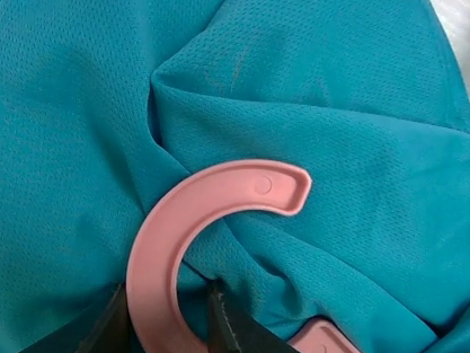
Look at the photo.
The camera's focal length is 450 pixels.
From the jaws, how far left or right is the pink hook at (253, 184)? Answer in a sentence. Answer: The left/right displacement of the pink hook at (253, 184) relative to the tool tip is 2.5 centimetres right.
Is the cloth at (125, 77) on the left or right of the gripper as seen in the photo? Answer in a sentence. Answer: Relative to my fingers, the cloth at (125, 77) is on my left.
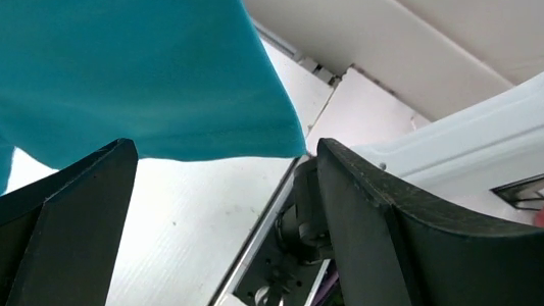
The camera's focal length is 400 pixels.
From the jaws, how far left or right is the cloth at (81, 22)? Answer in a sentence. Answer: The left/right displacement of the cloth at (81, 22) relative to the tool tip is 5.2 centimetres left.
